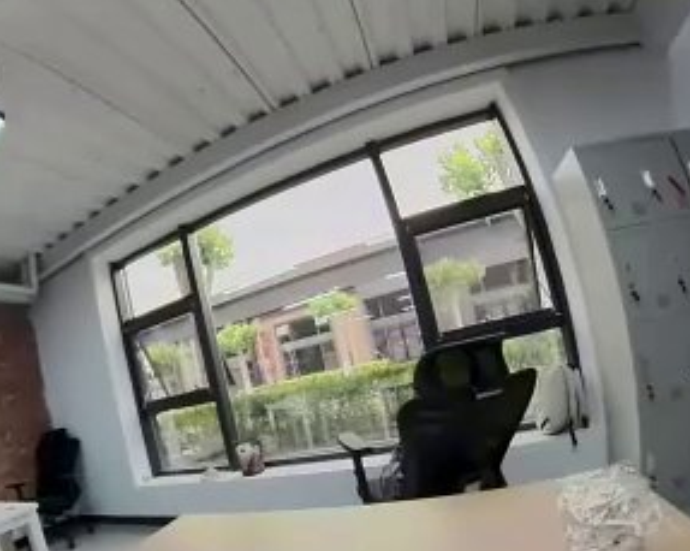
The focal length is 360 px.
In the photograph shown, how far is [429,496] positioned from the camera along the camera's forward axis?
3.522 ft

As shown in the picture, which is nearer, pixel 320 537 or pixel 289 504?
pixel 320 537

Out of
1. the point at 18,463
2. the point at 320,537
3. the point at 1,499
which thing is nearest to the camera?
the point at 320,537

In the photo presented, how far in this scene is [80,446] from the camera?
2.492m

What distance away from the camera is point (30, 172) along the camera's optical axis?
195.1 centimetres

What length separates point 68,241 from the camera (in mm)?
2781

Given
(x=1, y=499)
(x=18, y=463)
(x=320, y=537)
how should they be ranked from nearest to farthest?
(x=320, y=537), (x=1, y=499), (x=18, y=463)

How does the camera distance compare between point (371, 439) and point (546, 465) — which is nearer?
point (546, 465)

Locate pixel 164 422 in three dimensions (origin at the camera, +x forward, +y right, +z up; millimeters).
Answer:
(2714, -1572, -1246)

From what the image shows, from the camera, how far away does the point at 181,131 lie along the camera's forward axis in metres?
2.358

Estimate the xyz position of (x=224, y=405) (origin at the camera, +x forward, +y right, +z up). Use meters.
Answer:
(2.573, -0.922, -0.991)

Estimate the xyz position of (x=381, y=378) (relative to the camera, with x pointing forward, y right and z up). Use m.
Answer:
(2.531, 0.273, -0.714)

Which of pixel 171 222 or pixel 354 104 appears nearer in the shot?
pixel 354 104

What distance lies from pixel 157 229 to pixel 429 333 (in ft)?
7.513

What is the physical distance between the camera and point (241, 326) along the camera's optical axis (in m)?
2.779

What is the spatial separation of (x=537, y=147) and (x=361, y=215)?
1220mm

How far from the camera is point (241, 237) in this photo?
114.54 inches

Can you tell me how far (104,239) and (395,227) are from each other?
242.1cm

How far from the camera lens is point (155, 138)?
7.559 feet

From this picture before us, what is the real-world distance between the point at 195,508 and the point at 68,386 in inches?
69.79

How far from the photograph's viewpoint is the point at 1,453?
1.978 m

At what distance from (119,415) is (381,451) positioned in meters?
2.191

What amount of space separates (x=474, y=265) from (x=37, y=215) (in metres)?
3.335
